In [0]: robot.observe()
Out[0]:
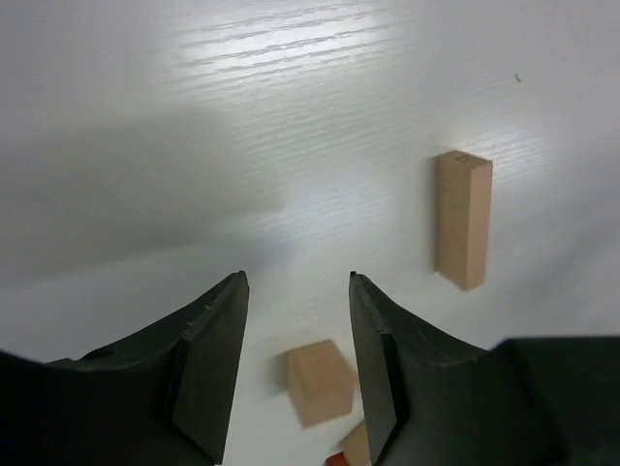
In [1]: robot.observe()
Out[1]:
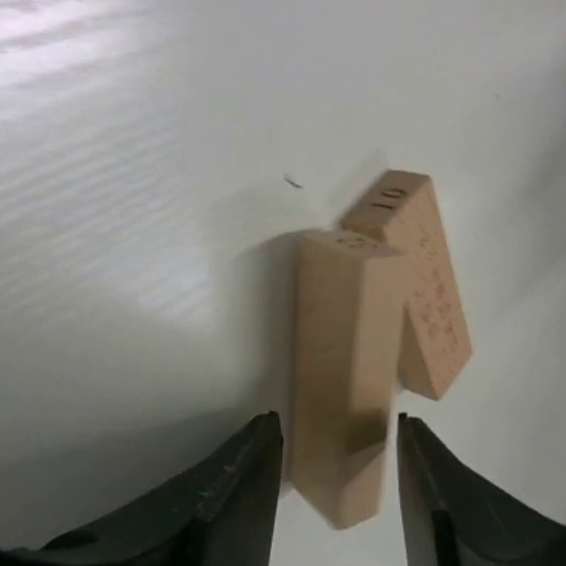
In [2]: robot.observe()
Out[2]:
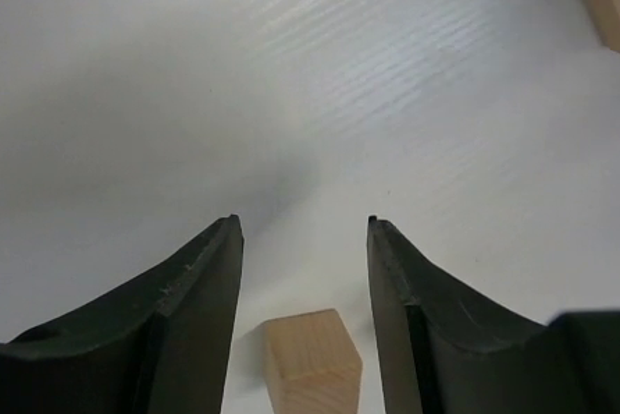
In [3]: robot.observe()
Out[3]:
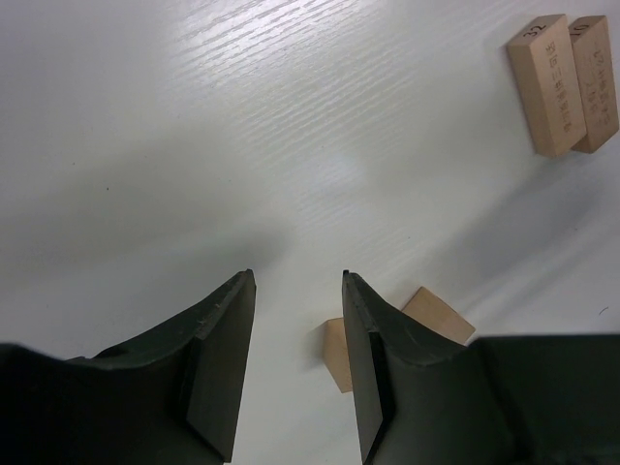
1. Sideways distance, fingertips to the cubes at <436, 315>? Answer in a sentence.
Taken left-right from the claw, the cubes at <436, 315> are located 8.1 centimetres to the right.
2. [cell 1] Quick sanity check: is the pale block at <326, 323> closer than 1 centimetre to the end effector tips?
No
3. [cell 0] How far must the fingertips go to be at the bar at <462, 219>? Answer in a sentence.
The gap from the gripper tips to the bar at <462, 219> is around 9.8 centimetres.
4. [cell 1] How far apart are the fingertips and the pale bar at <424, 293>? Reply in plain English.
Straight-line range from the fingertips to the pale bar at <424, 293>: 5.0 centimetres.
